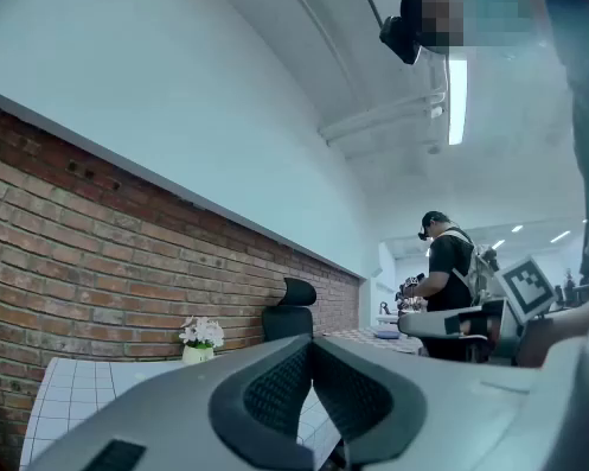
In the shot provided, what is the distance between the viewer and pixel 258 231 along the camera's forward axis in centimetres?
105.2

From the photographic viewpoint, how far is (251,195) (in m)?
0.931

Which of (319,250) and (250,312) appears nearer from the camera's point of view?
(250,312)

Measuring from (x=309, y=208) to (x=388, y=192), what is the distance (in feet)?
7.693

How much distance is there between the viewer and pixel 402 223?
2740 mm

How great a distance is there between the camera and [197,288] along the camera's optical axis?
749mm

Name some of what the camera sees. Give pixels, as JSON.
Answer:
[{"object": "white gridded table", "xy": [77, 390]}]

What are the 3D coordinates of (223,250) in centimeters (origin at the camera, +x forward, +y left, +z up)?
(90.2, 37.1, -7.7)

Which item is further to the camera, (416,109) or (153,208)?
(416,109)

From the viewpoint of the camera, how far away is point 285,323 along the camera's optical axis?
1.008m

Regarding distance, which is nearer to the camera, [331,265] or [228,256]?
[228,256]

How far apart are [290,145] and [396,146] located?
1.775 meters

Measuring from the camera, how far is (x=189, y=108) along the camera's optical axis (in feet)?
2.159

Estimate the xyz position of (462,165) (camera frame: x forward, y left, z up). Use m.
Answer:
(2.209, -2.774, 1.234)

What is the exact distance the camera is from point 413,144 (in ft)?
6.658

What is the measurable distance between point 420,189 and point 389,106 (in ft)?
6.264

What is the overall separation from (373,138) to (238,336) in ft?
8.692

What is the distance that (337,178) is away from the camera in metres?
2.083
